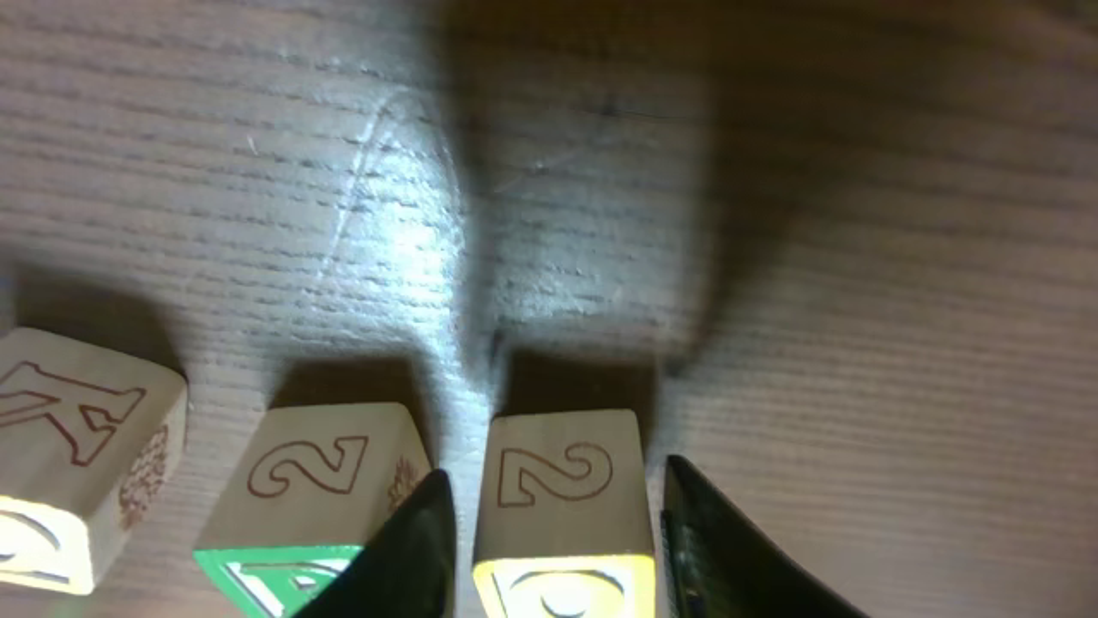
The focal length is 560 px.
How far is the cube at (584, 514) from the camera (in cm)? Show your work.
Physical span ≈ 2.8 cm
Edges: (479, 514), (647, 514)
Span in the image = 647 - 479 = 168 px
Depth = focal length · physical span / span in the image = 560 · 2.8 / 168 = 9.3 cm
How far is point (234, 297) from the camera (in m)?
0.095
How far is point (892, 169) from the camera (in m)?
0.078
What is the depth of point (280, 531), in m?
0.089
